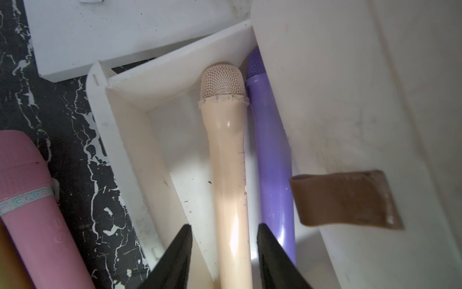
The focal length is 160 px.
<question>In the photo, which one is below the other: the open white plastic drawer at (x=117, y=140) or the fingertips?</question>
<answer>the fingertips</answer>
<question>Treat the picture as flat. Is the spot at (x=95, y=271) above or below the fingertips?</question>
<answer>below</answer>
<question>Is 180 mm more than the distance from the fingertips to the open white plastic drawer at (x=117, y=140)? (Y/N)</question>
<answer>Y</answer>
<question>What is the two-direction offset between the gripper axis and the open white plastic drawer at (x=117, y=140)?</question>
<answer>7.7 cm left / 3.7 cm up</answer>
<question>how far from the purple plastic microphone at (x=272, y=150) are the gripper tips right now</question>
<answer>8.2 cm</answer>
